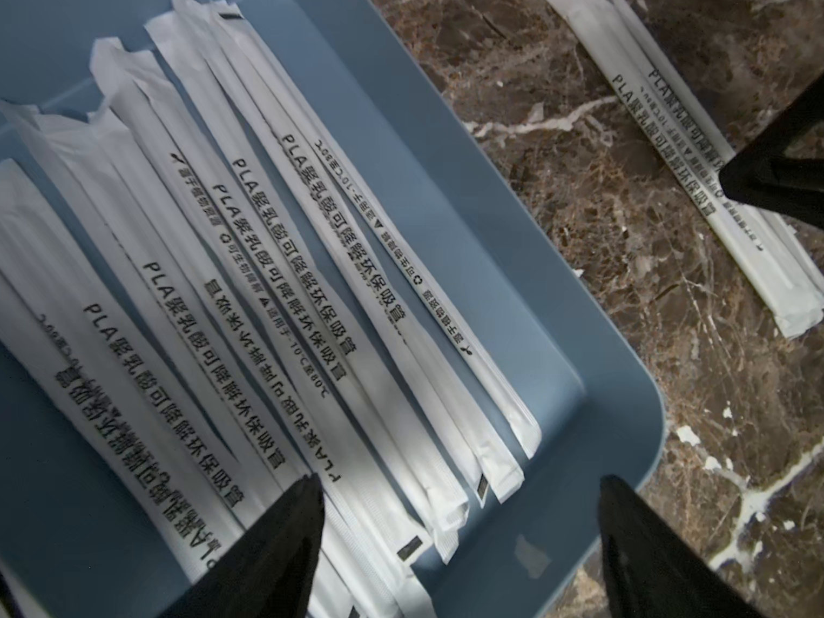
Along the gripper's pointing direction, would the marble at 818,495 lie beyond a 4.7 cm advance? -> yes
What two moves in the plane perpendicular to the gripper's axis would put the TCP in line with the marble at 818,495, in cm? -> right 20.8 cm, then down 10.3 cm
